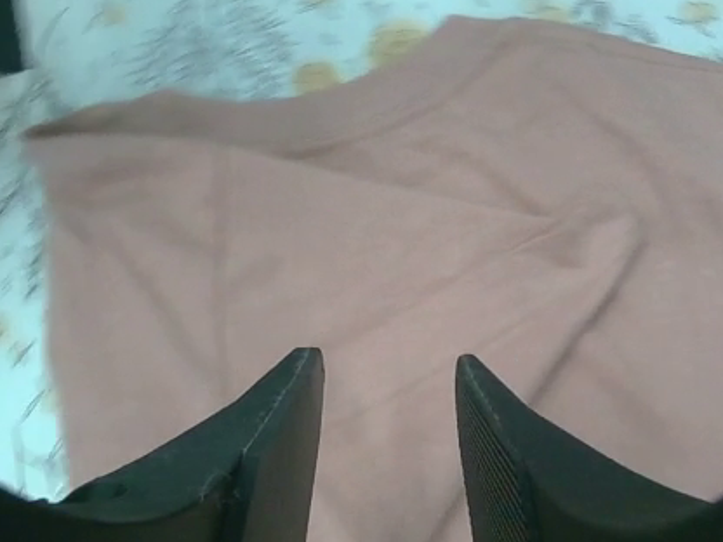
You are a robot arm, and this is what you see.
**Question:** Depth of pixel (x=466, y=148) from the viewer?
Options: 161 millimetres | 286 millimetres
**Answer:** 286 millimetres

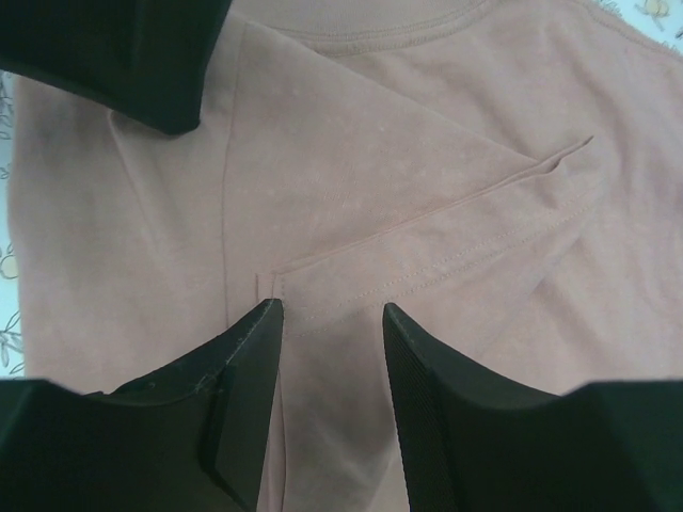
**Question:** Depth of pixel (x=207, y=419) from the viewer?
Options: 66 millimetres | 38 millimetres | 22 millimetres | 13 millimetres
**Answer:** 66 millimetres

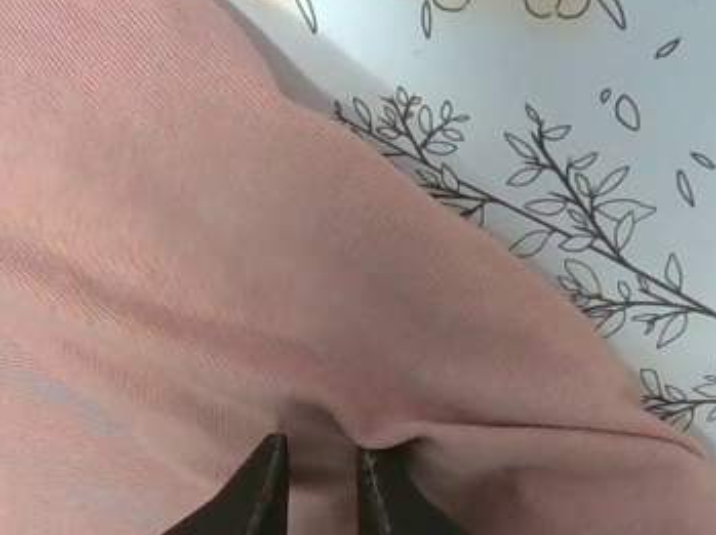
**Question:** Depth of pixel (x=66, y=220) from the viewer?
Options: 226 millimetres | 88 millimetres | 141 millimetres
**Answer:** 141 millimetres

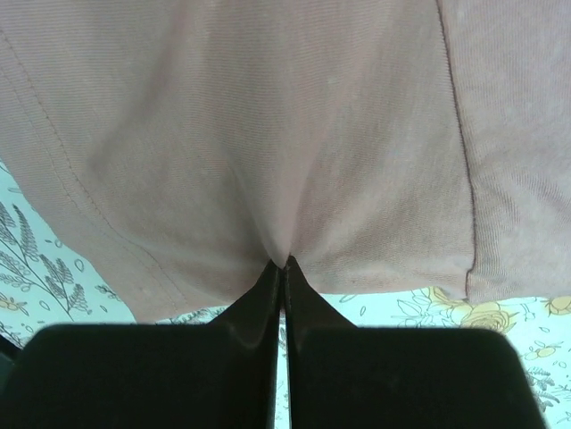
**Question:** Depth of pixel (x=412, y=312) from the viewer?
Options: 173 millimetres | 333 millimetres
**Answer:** 173 millimetres

